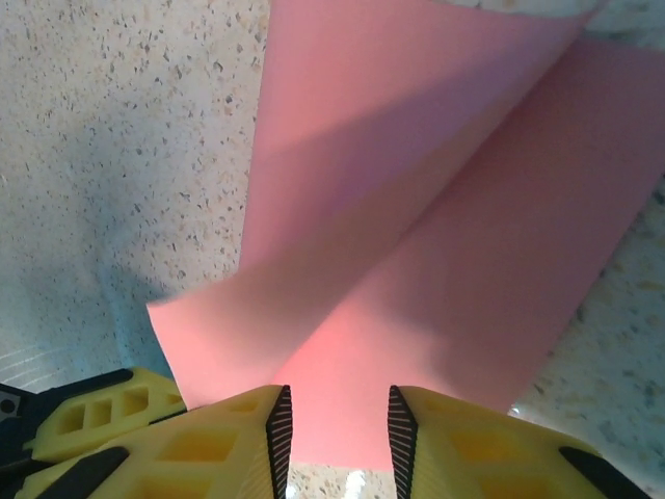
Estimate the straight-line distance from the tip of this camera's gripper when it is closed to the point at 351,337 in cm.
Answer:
2.9

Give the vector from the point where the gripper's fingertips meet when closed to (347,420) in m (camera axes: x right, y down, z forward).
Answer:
(0.003, 0.019, 0.037)

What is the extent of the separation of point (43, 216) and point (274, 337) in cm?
21.8

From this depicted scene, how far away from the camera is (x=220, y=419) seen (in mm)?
72

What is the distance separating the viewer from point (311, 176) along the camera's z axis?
0.12 meters

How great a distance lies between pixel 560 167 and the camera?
0.251ft

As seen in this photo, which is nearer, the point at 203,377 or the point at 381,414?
the point at 381,414

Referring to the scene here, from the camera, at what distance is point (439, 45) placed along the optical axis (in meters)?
0.09

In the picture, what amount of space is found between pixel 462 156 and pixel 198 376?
11.9 cm

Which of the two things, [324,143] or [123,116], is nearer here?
[324,143]

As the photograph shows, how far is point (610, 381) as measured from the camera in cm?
8.0

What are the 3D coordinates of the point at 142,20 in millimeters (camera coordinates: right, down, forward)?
(-69, -84, 145)

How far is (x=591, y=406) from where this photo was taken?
0.08m

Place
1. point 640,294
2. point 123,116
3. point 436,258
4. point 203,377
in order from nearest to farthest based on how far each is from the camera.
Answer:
point 640,294 < point 436,258 < point 203,377 < point 123,116

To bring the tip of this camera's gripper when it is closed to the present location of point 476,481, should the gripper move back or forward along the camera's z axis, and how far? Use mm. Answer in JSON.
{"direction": "back", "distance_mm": 37}

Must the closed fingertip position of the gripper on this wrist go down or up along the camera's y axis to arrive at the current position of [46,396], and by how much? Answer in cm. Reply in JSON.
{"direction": "down", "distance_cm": 1.9}

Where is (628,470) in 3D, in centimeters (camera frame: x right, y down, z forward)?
(6.0, 4.4, 8.3)

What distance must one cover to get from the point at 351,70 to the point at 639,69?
0.06 meters

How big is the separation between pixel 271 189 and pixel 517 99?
0.07 metres

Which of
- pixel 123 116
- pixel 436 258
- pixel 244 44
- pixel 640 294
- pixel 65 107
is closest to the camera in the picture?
pixel 640 294

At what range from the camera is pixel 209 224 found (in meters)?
0.15

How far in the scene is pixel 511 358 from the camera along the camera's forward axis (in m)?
0.09

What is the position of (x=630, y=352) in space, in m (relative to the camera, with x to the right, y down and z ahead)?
(0.057, 0.019, 0.077)

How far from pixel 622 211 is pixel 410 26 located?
56 mm

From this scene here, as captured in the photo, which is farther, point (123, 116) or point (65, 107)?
point (65, 107)

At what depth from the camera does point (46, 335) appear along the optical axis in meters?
0.33
